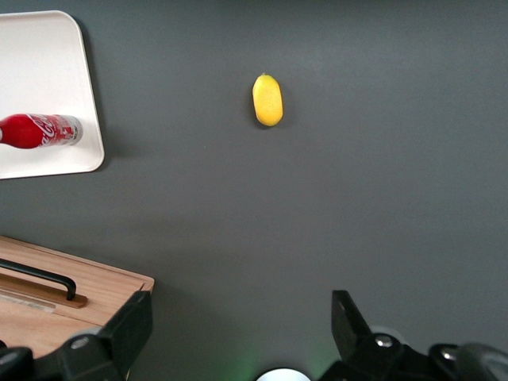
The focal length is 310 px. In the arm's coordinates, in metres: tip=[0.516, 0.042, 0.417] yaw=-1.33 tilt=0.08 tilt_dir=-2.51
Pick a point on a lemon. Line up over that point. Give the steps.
Lemon: at (267, 95)
Where the gripper would land: (245, 173)
Error right in the picture ~ 0.039 m
Error up in the picture ~ 0.134 m
Picture right, in the arm's axes = (cos(yaw), sin(yaw)) = (cos(-1.33), sin(-1.33)) = (0.238, -0.971)
Picture up, in the arm's axes = (-sin(yaw), cos(yaw)) = (0.971, 0.238)
Move = error right * picture right + error up * picture up = 0.039 * (0.238, -0.971) + 0.134 * (0.971, 0.238) = (0.139, -0.006) m
New position = tip + move = (0.516, 0.042) + (0.139, -0.006) = (0.655, 0.036) m
Length of the move = sqrt(0.139**2 + (-0.006)**2) = 0.139 m
Lined up before the move (within 0.02 m)? 0.139 >= 0.02, so no
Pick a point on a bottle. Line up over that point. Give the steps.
Bottle: at (25, 131)
Where the gripper would land: (245, 173)
Error right in the picture ~ -0.289 m
Error up in the picture ~ 0.085 m
Picture right, in the arm's axes = (cos(yaw), sin(yaw)) = (cos(-1.33), sin(-1.33)) = (0.238, -0.971)
Picture up, in the arm's axes = (-sin(yaw), cos(yaw)) = (0.971, 0.238)
Move = error right * picture right + error up * picture up = -0.289 * (0.238, -0.971) + 0.085 * (0.971, 0.238) = (0.014, 0.301) m
New position = tip + move = (0.516, 0.042) + (0.014, 0.301) = (0.530, 0.343) m
Length of the move = sqrt(0.014**2 + 0.301**2) = 0.301 m
Lined up before the move (within 0.02 m)? 0.301 >= 0.02, so no
